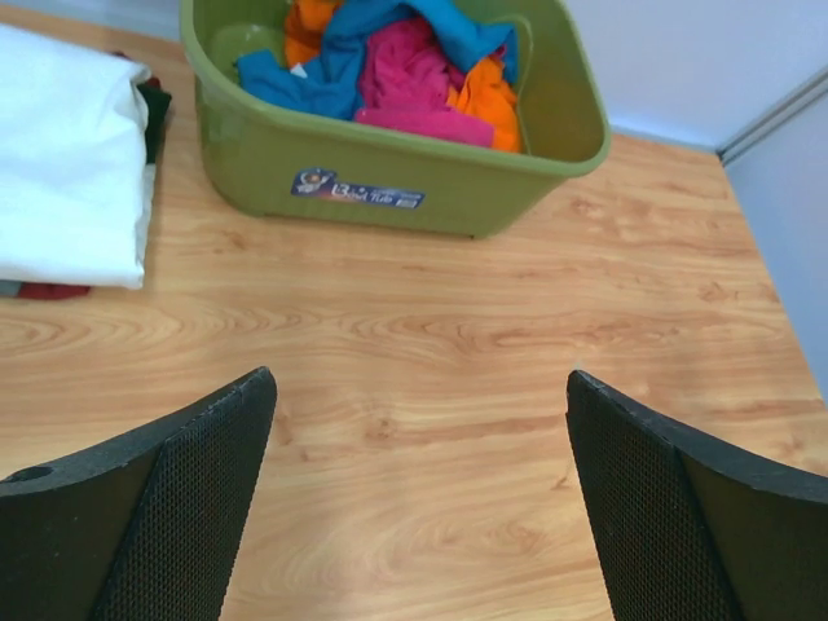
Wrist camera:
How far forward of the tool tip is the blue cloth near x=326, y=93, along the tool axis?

It's 16.1 in.

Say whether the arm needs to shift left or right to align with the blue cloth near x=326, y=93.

It's left for the blue cloth near x=326, y=93.

